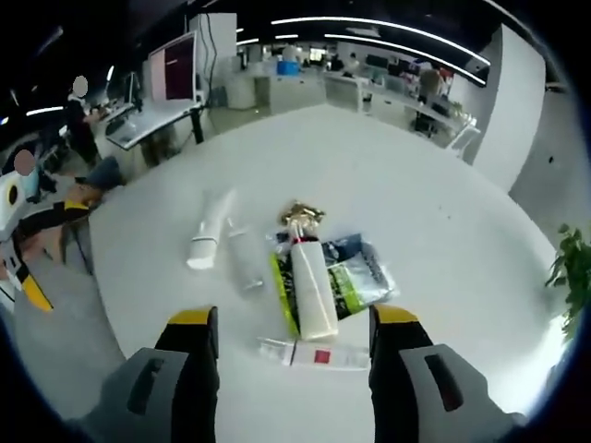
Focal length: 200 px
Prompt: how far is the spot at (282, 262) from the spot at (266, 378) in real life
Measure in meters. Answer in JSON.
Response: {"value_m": 0.159}

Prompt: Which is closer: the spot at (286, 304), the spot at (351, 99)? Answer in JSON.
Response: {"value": "spot at (286, 304)"}

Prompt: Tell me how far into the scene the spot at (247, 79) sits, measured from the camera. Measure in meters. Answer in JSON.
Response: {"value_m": 2.718}

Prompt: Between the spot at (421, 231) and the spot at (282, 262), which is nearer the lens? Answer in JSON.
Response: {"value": "spot at (282, 262)"}

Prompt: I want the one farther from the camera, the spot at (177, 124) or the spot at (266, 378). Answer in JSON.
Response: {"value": "spot at (177, 124)"}

